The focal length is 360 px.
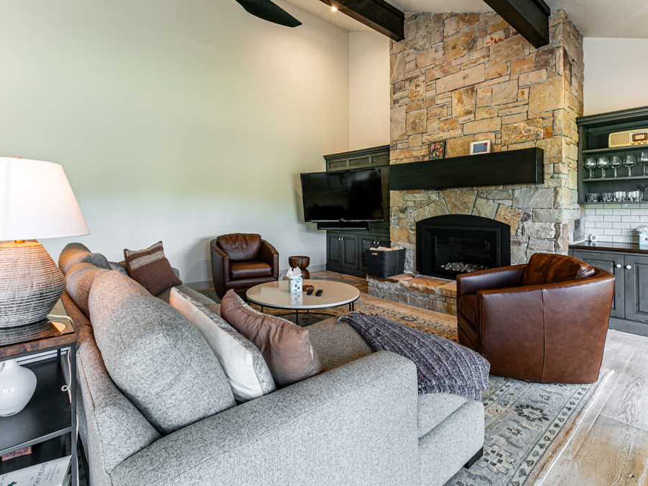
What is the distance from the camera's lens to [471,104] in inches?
164

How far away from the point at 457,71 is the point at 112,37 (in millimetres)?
4203

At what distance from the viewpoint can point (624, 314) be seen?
332 centimetres

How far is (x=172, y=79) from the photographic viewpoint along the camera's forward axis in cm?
485

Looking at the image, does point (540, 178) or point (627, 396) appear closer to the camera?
point (627, 396)

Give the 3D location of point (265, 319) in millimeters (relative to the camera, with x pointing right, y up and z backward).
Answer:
(-208, -274, -1282)

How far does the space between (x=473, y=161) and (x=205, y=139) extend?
3606 millimetres

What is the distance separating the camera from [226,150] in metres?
5.38

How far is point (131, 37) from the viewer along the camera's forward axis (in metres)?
4.52

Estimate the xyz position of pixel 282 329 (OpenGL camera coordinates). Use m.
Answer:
(-0.14, -0.29, -1.21)

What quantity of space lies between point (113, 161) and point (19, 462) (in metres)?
3.88

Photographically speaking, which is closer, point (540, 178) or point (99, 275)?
point (99, 275)

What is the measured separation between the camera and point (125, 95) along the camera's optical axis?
178 inches

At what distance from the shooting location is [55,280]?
1.35 metres

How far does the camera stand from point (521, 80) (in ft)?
12.3

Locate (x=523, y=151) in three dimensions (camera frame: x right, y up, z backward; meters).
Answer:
(1.97, 0.90, -3.57)

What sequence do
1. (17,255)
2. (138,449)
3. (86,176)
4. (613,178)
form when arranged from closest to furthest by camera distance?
(138,449) → (17,255) → (613,178) → (86,176)

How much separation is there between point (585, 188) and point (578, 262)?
185cm

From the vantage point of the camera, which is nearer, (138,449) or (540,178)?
(138,449)

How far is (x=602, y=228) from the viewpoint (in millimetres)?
3900

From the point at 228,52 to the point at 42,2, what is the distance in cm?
218

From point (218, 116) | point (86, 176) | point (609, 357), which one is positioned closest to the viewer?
point (609, 357)

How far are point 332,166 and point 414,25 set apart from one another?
2517 millimetres
